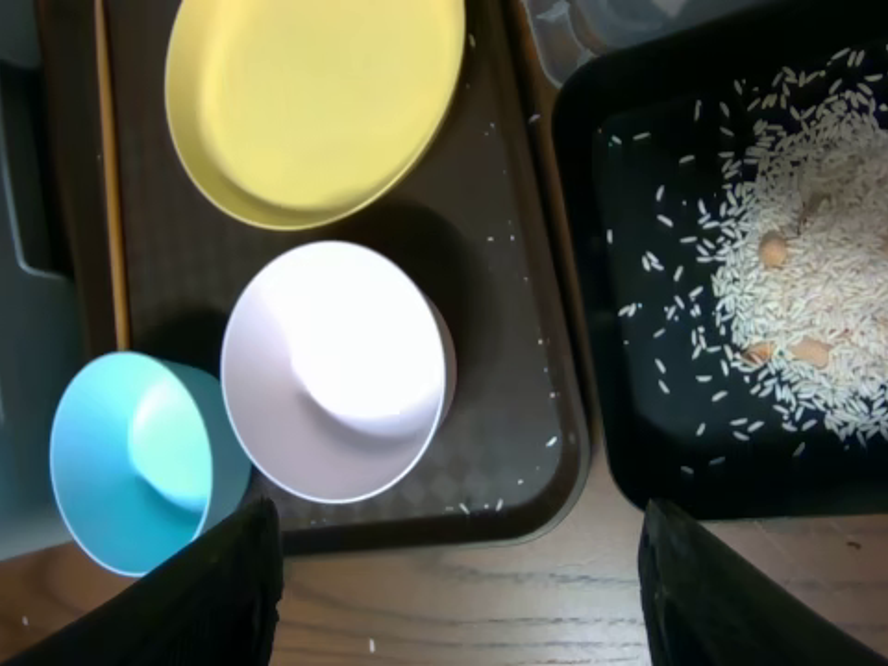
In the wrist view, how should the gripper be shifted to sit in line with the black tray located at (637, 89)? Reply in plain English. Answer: Shift 7.8 cm right and 5.9 cm up.
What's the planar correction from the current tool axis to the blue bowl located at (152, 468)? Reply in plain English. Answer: In the gripper's own frame, pointing the fingers straight at the blue bowl located at (152, 468) calls for a shift of 18.6 cm left and 15.9 cm down.
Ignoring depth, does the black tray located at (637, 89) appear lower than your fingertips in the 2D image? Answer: No.
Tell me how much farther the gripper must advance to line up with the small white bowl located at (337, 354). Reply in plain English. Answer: Looks like 21.2 cm.
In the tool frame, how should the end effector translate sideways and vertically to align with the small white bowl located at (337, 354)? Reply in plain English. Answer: To line the gripper up with the small white bowl located at (337, 354) in its own frame, it should move 6.3 cm left and 7.2 cm down.
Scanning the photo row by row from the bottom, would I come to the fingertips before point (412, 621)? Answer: No.
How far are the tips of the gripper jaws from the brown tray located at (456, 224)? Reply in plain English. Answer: The fingertips are 22.3 cm from the brown tray located at (456, 224).
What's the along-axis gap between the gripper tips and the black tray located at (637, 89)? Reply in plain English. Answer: The black tray located at (637, 89) is 20.6 cm ahead.
